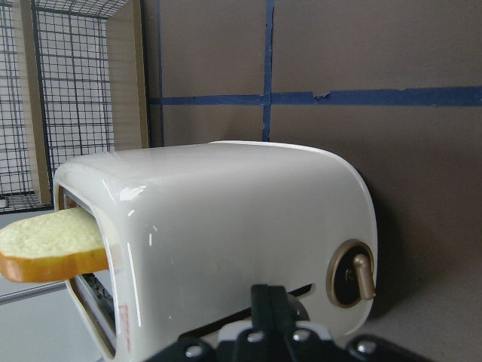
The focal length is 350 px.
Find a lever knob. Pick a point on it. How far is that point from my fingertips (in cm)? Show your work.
Where the fingertips would meet: at (268, 309), depth ≈ 16.0 cm
Lever knob: at (362, 265), depth ≈ 19.3 cm
Ahead = object depth − fingertip depth = 19.3 − 16.0 = 3.3 cm
Right of the fingertips ≈ 5.4 cm
Down from the fingertips ≈ -1.2 cm
Straight-line distance = √(ahead² + right² + down²) = √(3.3² + 5.4² + (-1.2)²) = 6.4 cm
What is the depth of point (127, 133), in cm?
59.3
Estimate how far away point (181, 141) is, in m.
0.464
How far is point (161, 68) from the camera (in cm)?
48.9
